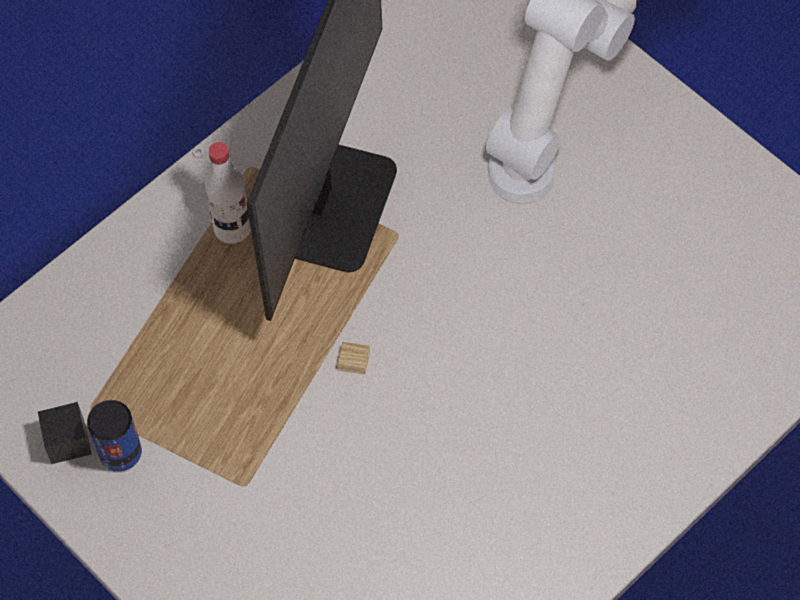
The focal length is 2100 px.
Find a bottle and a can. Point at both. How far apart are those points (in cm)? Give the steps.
Bottle: at (226, 196), depth ≈ 321.5 cm
Can: at (114, 435), depth ≈ 305.5 cm
Difference in the image plane ≈ 38.6 cm
Depth difference = 321.5 − 305.5 = 16.0 cm
Straight-line distance = √(difference in the image plane² + depth difference²) = √(38.6² + 16.0²) = 41.8 cm
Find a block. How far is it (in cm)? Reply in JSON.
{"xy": [353, 358], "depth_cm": 321.2}
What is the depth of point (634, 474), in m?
3.140
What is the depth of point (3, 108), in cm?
447.9
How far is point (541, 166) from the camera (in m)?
3.294
